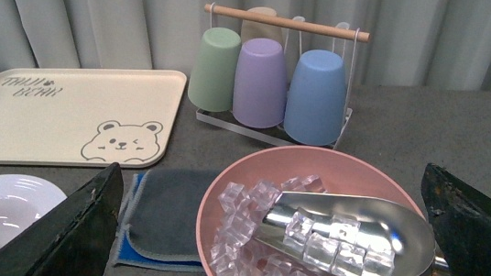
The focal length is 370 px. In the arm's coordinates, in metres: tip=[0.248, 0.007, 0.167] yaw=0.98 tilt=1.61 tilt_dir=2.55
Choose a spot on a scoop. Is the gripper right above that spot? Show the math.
Scoop: pixel (390, 224)
Going straight down, the gripper lands: below the image
Gap right in the image ≈ 0.119 m
Gap up in the image ≈ 0.141 m
Image right, in the arm's axes = (cos(yaw), sin(yaw)) = (cos(0.98), sin(0.98)) = (0.557, 0.830)
Image up, in the arm's axes = (-sin(yaw), cos(yaw)) = (-0.830, 0.557)
Move = gap right · image right + gap up · image up = 0.119 · (0.557, 0.830) + 0.141 · (-0.830, 0.557) = (-0.051, 0.177) m
Target = tip + move = (0.248, 0.007) + (-0.051, 0.177) = (0.197, 0.184) m
Distance to move = √((-0.051)² + 0.177²) = 0.184 m
Lined up (within 0.02 m)? 0.184 ≥ 0.02, so no
